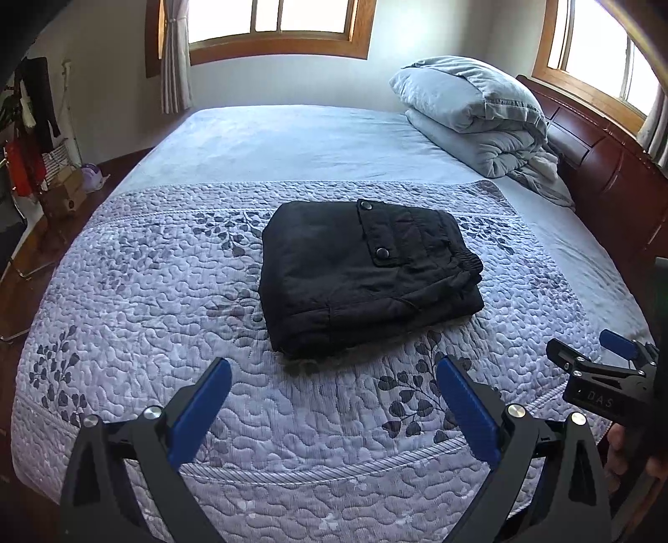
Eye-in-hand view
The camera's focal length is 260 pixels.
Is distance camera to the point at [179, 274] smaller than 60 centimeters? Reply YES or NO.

YES

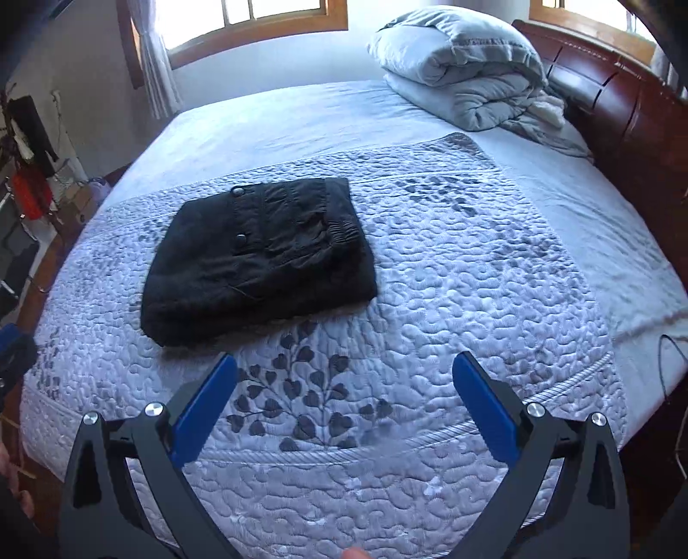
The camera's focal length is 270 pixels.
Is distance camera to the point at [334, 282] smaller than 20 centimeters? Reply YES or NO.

NO

